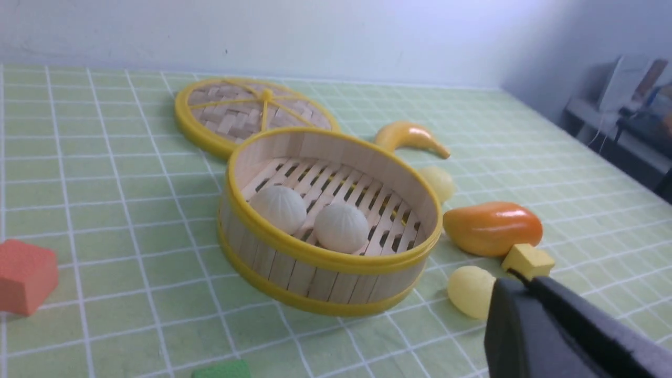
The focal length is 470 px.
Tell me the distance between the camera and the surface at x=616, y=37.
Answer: The camera is 1272 mm from the surface at x=616, y=37.
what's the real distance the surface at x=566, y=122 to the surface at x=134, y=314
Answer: Looks like 1412 mm.
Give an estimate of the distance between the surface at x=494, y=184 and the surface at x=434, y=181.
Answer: They're about 183 mm apart.
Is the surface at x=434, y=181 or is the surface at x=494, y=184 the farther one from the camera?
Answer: I think the surface at x=494, y=184.
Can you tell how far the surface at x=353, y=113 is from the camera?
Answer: Around 782 mm.
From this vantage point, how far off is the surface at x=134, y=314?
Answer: It's about 358 mm away.
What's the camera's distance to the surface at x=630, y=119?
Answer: 1328 mm.
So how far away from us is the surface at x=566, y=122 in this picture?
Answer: 1446 mm.
